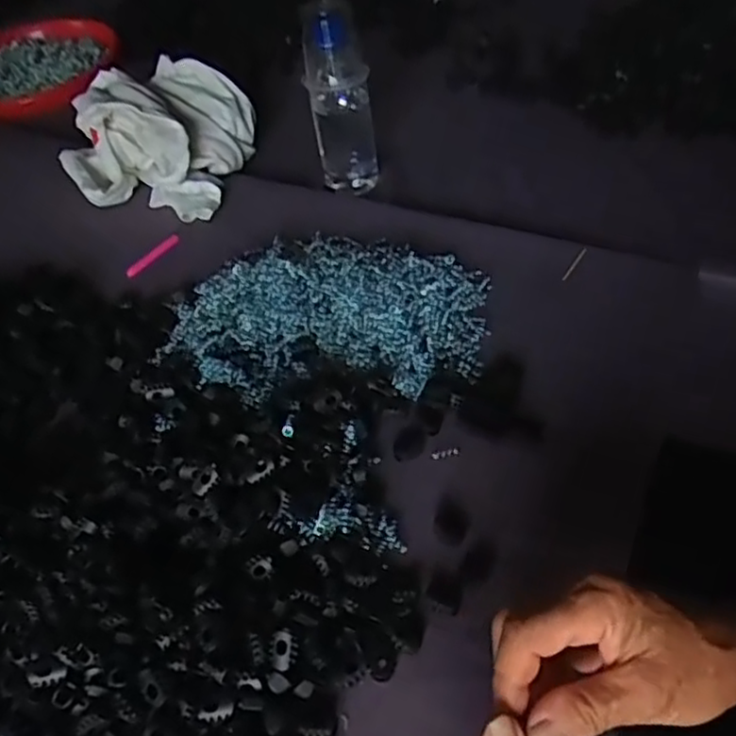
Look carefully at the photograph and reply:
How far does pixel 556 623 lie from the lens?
0.301 m

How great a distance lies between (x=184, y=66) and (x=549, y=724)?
29.41 inches

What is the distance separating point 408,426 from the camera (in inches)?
19.97

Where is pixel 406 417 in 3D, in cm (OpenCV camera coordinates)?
(2.8, 3.7, 51.1)

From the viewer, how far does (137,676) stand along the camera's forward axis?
37.5cm

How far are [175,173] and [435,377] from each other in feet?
1.181

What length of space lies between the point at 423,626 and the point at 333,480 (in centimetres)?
11.1

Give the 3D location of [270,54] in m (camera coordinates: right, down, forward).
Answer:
(-0.135, -0.435, 0.957)

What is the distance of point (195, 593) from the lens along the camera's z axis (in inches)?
15.74

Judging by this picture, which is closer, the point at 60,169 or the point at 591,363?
the point at 591,363

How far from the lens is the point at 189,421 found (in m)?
0.496

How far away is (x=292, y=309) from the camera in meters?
0.588

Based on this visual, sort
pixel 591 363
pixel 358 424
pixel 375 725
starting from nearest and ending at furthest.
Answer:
pixel 375 725 → pixel 358 424 → pixel 591 363

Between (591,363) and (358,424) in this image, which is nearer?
(358,424)

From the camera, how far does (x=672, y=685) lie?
0.288 metres

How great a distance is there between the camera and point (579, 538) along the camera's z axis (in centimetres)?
45.3

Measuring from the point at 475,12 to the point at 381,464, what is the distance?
0.871 m

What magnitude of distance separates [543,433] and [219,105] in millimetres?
501

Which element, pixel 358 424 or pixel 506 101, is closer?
pixel 358 424

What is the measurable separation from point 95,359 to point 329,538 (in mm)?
270

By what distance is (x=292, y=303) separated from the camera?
591 mm

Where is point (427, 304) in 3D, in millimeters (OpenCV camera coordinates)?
(50, -54, 581)

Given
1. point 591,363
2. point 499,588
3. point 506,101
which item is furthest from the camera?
point 506,101
